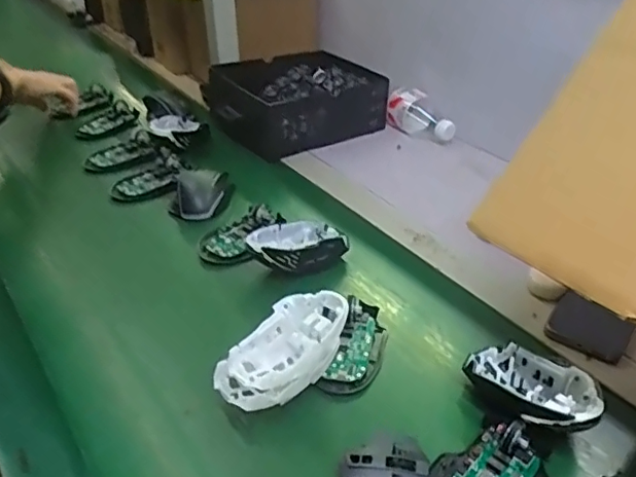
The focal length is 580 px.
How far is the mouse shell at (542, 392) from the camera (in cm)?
49.5
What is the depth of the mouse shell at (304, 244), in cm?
66.2
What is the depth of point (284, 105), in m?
0.924
